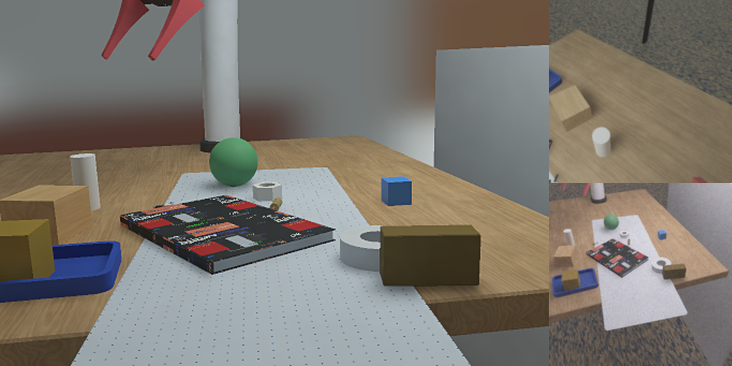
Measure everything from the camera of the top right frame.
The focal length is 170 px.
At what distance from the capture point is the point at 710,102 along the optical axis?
41.7 centimetres

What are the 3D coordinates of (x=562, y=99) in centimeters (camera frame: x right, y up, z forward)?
(-15.8, -1.6, 31.4)

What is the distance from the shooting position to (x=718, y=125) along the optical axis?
377 mm

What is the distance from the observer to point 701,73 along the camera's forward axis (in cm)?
184.7

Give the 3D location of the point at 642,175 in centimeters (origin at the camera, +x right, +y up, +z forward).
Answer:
(0.2, -14.8, 28.9)

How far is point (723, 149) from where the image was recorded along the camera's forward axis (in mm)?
343

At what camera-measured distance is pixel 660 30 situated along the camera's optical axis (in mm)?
2319

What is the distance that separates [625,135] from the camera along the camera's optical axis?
33.2 centimetres

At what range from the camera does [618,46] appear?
1.99m

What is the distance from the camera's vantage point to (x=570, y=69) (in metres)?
0.43

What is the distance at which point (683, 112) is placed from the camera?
0.39 meters

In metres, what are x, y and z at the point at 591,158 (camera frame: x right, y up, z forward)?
(-0.092, -0.124, 0.293)
